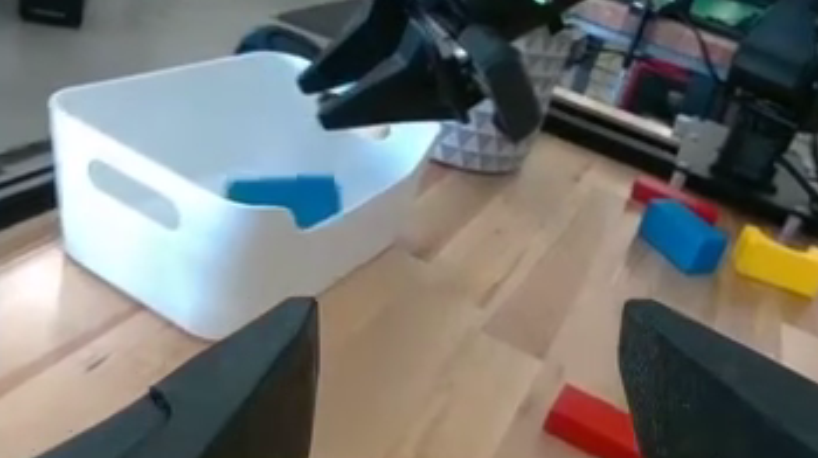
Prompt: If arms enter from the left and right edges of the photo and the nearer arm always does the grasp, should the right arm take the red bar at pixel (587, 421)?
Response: yes

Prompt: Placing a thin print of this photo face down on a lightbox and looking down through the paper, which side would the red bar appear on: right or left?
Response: left

